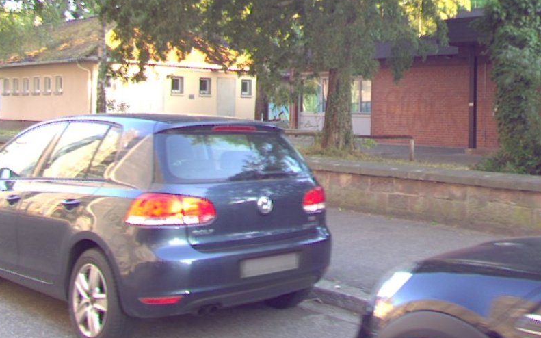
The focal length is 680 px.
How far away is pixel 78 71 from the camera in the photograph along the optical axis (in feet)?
103

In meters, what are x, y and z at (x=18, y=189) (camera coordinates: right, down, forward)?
(-1.84, 0.13, 5.43)

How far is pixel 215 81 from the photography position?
34.7 m

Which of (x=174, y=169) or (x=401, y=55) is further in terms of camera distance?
(x=401, y=55)

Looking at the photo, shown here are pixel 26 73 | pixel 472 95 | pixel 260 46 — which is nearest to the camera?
pixel 260 46

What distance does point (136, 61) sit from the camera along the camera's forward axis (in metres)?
16.3

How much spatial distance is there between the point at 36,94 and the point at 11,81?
2.76m

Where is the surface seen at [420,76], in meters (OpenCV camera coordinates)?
(5.51, -3.27, 24.45)

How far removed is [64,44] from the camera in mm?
35348

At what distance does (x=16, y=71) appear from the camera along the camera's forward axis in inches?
1442

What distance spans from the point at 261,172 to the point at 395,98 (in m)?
21.5

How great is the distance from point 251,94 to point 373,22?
26336mm

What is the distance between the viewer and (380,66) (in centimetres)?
1071

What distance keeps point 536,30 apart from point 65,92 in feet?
83.7

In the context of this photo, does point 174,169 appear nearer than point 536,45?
Yes

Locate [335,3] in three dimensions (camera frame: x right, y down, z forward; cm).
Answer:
(104, -259, 1079)

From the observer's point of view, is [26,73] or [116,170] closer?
[116,170]

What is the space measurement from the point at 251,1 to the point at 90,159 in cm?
976

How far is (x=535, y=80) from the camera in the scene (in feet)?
36.1

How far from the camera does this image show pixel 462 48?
64.8 feet

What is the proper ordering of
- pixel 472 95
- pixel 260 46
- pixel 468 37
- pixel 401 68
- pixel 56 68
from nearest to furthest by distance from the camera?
pixel 260 46 → pixel 468 37 → pixel 401 68 → pixel 472 95 → pixel 56 68

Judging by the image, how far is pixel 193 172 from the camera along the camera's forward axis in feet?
14.8

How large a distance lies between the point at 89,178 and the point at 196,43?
777 centimetres
